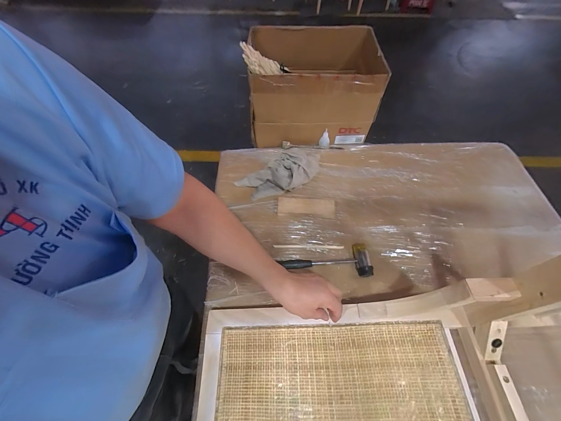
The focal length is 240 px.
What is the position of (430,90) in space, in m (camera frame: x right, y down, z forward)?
(1.354, -1.086, 2.169)

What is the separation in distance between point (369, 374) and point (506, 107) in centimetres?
252.6

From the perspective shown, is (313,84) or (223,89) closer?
(313,84)

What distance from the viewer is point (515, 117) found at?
190.1cm

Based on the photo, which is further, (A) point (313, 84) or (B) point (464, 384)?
(A) point (313, 84)

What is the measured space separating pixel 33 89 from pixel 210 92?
2461 millimetres

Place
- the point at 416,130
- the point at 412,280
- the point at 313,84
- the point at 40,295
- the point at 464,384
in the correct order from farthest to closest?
the point at 416,130 → the point at 313,84 → the point at 412,280 → the point at 464,384 → the point at 40,295

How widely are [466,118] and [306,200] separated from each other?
211.2cm

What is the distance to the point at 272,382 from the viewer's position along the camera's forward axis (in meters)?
0.468

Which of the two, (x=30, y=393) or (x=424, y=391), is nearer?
(x=30, y=393)

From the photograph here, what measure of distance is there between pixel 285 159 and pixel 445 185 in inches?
19.75

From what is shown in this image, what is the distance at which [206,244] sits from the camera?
0.407 metres

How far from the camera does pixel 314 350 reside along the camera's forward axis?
48.2 centimetres

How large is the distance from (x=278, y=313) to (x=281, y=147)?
548mm

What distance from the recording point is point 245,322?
0.529 metres

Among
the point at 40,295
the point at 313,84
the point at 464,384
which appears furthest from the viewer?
the point at 313,84

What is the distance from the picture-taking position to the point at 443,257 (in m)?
0.622

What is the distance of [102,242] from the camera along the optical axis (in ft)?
0.709

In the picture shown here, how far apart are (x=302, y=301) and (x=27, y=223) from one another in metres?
0.371

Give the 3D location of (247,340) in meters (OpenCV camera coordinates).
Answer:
(-0.070, 0.277, 0.512)

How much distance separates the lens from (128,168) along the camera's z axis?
25.1 cm

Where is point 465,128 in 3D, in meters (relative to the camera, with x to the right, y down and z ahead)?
(1.511, -0.669, 1.954)

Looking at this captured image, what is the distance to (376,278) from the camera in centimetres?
60.2
